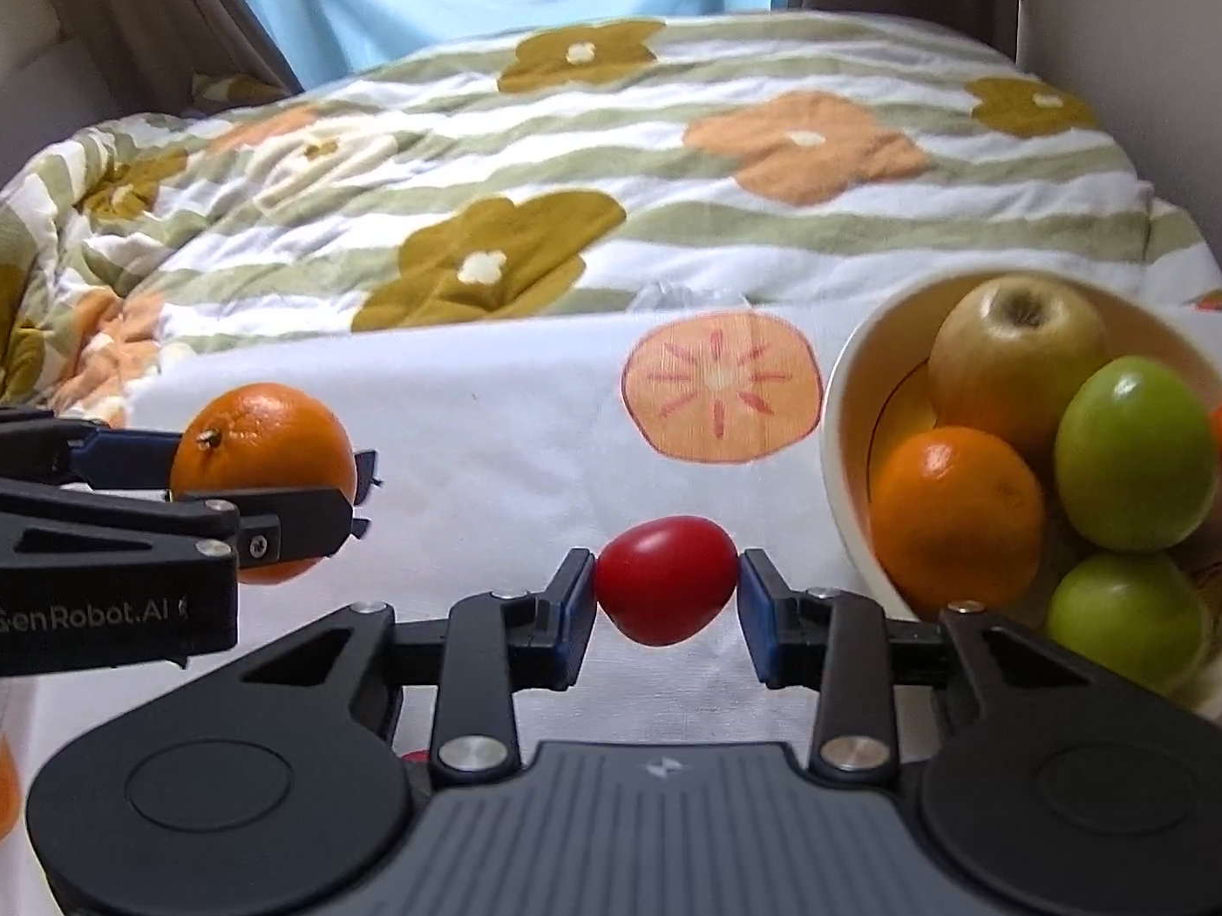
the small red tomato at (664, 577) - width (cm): 3.0
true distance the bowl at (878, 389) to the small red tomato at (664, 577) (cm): 13.8
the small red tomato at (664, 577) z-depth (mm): 127
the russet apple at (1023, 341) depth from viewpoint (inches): 7.3
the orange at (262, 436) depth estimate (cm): 14.8
